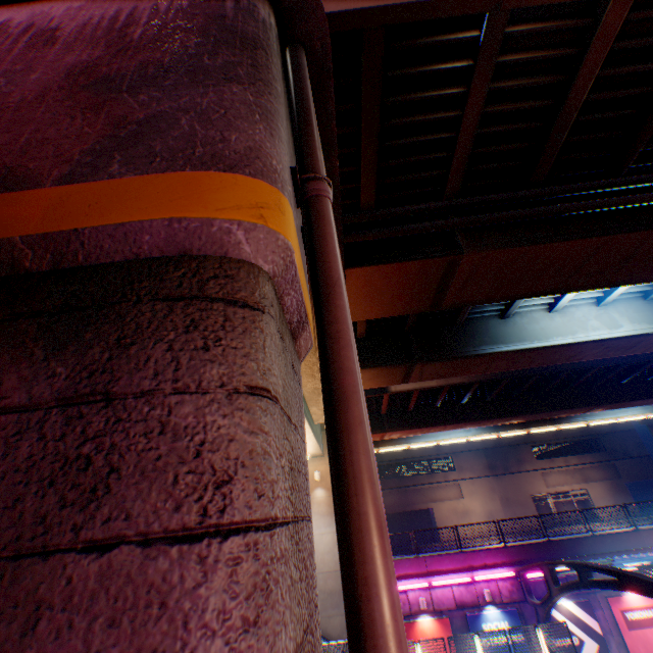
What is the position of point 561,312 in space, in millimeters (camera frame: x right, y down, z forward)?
(8526, -499, 11836)

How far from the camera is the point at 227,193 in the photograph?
1536mm

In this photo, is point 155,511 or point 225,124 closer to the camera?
point 155,511

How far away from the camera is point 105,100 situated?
1.97m

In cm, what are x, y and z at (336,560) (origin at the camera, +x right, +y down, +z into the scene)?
(44, 1068, 1490)

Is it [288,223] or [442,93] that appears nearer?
[288,223]

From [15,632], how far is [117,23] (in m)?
3.73

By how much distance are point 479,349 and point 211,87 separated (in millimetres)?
11332

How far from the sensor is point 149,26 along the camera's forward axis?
2.52 metres

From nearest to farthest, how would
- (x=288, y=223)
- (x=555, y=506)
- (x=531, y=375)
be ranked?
(x=288, y=223), (x=531, y=375), (x=555, y=506)

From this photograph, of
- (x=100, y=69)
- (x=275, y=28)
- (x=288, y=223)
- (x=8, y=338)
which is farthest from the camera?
(x=275, y=28)

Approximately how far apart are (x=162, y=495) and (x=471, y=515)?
4440cm

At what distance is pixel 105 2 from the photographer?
2861 millimetres

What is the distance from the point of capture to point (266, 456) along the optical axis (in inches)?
43.7

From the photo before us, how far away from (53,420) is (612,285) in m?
10.9

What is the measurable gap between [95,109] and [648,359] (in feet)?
85.9

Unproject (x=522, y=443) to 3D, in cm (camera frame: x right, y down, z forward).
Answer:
(2399, 1427, 3988)

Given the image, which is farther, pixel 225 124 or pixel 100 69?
pixel 100 69

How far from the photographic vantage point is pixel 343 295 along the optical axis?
1.79 metres

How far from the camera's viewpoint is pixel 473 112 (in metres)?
5.56

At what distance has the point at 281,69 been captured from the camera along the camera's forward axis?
112 inches

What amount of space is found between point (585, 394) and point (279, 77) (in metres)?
26.3

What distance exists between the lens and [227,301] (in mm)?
1313
